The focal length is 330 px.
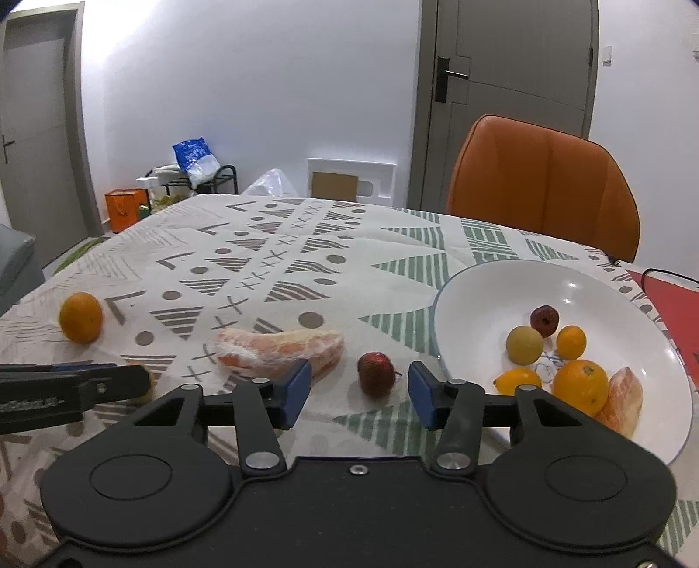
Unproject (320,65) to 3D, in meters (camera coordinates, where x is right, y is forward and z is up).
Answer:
(-0.197, 1.355, 1.124)

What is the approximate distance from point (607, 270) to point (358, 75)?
148.2 cm

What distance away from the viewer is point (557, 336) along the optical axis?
8.15 inches

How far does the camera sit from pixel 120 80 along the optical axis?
152.9 centimetres

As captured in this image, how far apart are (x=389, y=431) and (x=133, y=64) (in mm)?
2645

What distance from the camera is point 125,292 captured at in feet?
0.829

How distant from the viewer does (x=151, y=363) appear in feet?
0.635

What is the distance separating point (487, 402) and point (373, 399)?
10.7 centimetres

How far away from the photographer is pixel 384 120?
4.762 ft

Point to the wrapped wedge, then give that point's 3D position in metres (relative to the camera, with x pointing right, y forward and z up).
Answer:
(280, 352), at (-0.048, 0.190, -0.038)

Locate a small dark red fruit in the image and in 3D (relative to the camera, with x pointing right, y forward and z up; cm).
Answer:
(376, 374), at (1.0, 18.1, -4.8)

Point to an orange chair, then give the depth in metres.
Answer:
(542, 184), 0.607 metres

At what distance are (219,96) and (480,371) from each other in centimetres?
198.7

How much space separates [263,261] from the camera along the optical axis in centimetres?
31.2

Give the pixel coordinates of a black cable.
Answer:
(670,273)

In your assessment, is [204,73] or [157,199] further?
[157,199]

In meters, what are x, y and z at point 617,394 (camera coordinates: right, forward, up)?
(0.161, 0.148, -0.066)

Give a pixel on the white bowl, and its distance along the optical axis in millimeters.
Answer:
(489,289), 239 millimeters

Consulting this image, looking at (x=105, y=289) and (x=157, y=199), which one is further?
(x=157, y=199)

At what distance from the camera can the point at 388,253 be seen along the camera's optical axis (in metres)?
0.329

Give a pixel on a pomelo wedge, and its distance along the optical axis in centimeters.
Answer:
(623, 400), 14.5 centimeters

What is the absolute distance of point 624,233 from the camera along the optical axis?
1.756 ft

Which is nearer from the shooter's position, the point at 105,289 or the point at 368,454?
the point at 368,454
